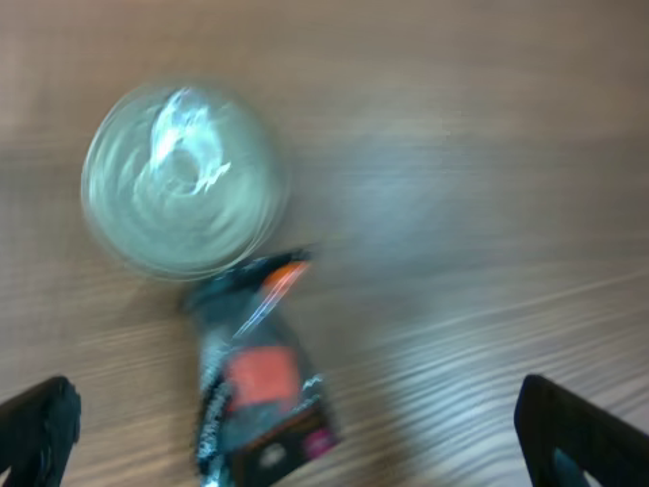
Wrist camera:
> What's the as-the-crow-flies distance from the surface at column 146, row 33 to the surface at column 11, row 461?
17.8 centimetres
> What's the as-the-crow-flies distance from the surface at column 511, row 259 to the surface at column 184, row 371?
23.7 centimetres
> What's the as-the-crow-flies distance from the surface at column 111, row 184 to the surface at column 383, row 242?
15.8 centimetres
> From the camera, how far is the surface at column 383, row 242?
26.6 centimetres
